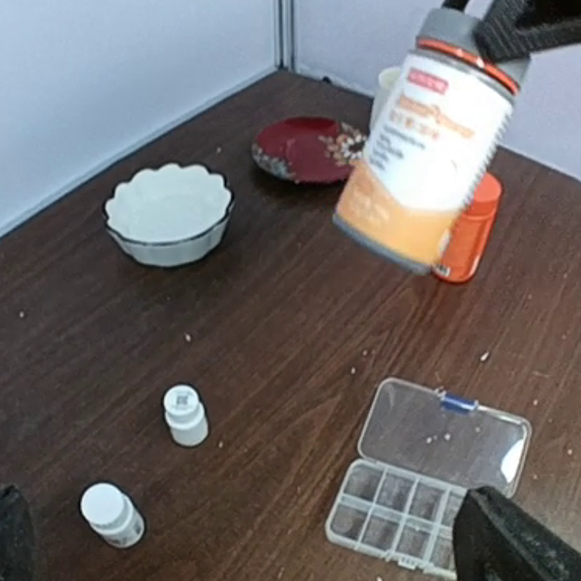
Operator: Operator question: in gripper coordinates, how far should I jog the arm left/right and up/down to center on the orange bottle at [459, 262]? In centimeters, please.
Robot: Right by 20.9 centimeters; down by 11.8 centimeters.
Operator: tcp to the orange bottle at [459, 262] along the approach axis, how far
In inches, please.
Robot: 14.7 inches.
